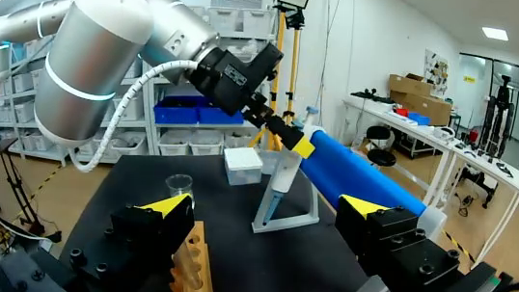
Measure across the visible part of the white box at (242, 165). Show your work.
Actual size ≈ 10.6 cm
Edge pixels: (226, 167), (261, 164)
Size in the image = √((261 − 226)² + (167 − 164)²) = 35 px
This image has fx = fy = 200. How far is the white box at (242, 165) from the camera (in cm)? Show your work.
Distance = focal length × actual size / size in the image = 200 × 10.6 / 35 = 60.6 cm
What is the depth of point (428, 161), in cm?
240.2
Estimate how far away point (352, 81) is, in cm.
273.1
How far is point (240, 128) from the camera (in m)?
2.265
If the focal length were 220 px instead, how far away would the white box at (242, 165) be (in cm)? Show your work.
Distance = focal length × actual size / size in the image = 220 × 10.6 / 35 = 66.6 cm
